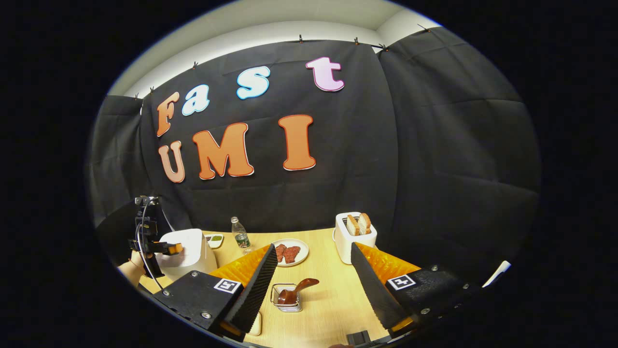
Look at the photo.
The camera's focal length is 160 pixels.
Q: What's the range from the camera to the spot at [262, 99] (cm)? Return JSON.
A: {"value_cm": 67.8}
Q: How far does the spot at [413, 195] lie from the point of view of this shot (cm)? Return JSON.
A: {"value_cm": 70.8}
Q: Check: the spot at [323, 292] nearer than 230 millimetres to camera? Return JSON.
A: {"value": false}
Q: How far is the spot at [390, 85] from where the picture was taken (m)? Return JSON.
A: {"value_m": 0.703}
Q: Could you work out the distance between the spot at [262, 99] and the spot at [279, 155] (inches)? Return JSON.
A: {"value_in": 14.0}
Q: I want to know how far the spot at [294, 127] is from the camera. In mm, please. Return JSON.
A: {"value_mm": 731}
